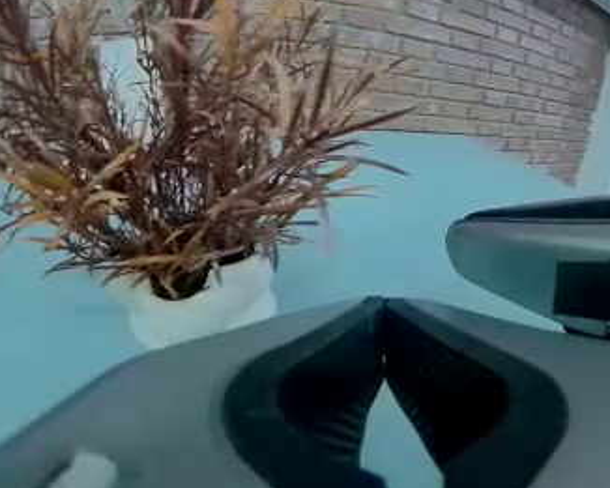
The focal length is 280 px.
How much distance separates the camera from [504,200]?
398mm

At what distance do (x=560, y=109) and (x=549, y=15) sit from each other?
42.1 centimetres

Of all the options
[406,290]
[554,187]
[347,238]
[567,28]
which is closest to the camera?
[406,290]

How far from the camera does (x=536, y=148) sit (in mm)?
885

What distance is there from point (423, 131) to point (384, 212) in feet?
1.876

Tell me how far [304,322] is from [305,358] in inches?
0.74

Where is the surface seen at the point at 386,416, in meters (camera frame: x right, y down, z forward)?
(0.046, 0.112, 0.172)

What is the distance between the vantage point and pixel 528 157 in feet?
2.968

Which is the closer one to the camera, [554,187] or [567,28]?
[554,187]

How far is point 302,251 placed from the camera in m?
0.308

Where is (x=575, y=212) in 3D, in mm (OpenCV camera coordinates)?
(123, -7, 94)

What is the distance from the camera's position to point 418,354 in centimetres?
9.0

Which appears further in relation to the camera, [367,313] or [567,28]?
[567,28]

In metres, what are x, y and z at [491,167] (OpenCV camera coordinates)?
(0.423, -0.160, 0.537)

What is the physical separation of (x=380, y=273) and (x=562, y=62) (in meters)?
1.236

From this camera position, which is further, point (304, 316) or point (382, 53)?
point (382, 53)

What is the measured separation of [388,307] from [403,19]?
81.7 cm

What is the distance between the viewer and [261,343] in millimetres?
84

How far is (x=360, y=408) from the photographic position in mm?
104

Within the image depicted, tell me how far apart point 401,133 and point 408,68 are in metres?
0.200

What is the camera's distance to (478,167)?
0.533m

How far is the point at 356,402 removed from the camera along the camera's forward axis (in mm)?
102

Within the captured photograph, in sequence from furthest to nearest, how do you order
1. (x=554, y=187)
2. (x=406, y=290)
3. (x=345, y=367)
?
1. (x=554, y=187)
2. (x=406, y=290)
3. (x=345, y=367)
